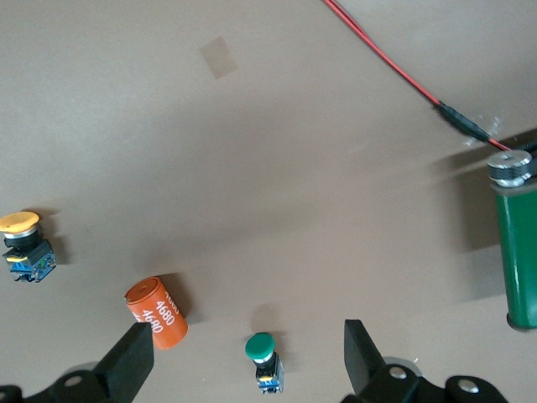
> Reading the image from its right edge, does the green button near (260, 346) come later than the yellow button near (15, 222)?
no
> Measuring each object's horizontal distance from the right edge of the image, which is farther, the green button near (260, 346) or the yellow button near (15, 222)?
the yellow button
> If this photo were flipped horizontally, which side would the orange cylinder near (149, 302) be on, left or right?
right
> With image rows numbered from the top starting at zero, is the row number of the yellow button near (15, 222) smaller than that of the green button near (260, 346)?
yes
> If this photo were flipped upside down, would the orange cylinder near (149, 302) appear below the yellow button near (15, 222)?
no
